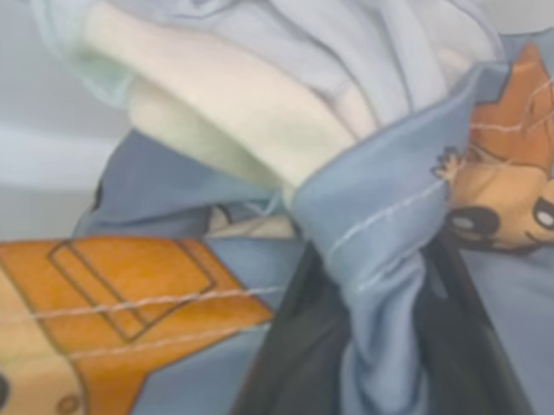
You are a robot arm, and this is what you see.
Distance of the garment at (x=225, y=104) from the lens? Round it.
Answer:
3 inches
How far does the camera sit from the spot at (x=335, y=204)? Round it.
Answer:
3 inches
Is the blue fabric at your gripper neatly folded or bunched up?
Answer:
Bunched up
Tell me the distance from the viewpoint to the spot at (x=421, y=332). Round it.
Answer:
3 inches
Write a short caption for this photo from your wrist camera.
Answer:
A dark gripper pinches a blue fabric with an orange cartoon print, with pale cloth bunched beside it.
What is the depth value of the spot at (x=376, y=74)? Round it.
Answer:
3 inches
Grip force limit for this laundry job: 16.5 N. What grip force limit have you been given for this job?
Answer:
16.5 N
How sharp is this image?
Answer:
Somewhat blurry and soft
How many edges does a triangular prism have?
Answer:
Nine
